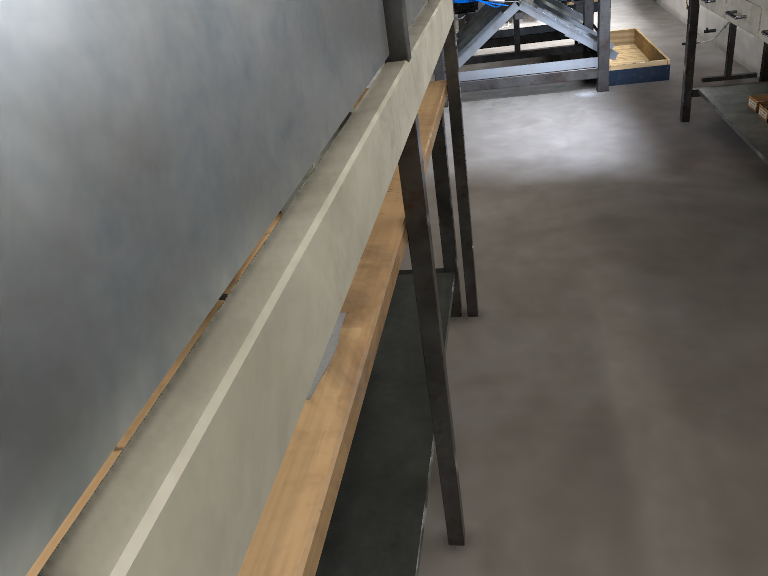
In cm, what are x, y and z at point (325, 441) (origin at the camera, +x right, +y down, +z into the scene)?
(-6.6, 17.2, 75.2)

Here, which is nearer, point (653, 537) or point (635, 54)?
point (653, 537)

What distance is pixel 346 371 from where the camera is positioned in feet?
2.829

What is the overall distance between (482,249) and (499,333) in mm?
686

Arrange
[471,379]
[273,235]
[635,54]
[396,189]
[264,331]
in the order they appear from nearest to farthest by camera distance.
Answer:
[264,331] < [273,235] < [396,189] < [471,379] < [635,54]

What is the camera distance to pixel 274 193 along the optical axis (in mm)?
545

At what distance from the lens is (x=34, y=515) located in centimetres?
26.6

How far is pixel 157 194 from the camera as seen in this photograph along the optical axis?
36.7 centimetres

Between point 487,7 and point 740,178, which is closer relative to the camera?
point 740,178

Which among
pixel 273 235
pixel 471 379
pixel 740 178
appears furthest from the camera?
pixel 740 178

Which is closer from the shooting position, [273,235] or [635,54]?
[273,235]

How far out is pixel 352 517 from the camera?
1.529 meters

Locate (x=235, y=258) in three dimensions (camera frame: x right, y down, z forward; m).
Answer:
(-0.103, -0.020, 0.465)

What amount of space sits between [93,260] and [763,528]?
1.742 m

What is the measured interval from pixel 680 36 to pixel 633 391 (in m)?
5.304

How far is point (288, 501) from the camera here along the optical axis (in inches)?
26.83

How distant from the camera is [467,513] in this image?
174.6cm

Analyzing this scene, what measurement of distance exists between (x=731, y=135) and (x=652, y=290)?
72.55 inches

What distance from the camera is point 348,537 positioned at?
148.1cm

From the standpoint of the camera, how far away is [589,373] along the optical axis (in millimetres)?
2170

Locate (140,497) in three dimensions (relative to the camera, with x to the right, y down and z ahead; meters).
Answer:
(-0.111, 0.095, 0.305)

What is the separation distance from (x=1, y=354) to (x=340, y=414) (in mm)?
559

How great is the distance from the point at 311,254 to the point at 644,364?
1.888 m
